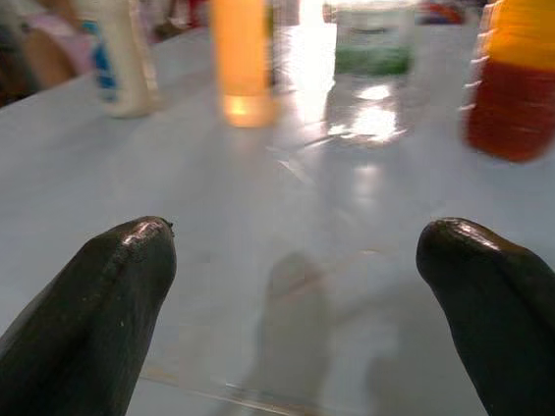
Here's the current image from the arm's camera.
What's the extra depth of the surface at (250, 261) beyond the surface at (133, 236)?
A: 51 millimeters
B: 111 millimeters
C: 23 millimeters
B

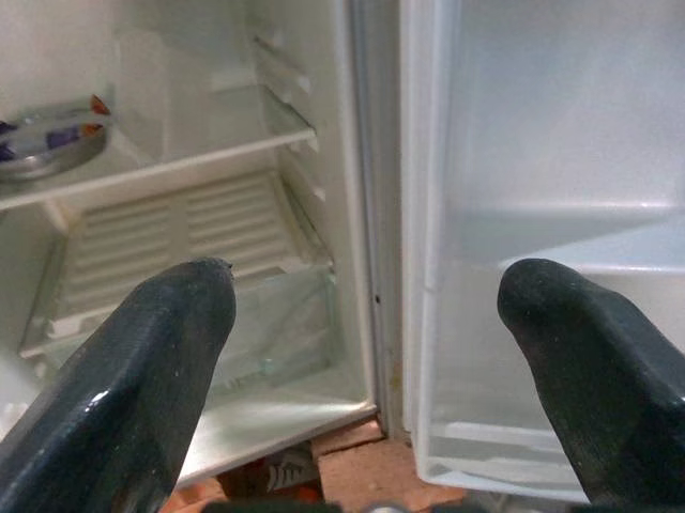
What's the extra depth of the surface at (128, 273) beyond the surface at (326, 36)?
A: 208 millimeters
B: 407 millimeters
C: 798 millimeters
A

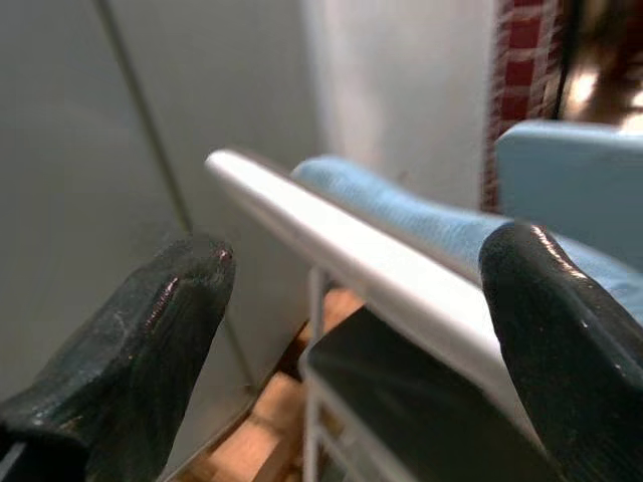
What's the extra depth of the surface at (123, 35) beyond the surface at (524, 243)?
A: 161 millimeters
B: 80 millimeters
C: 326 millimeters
C

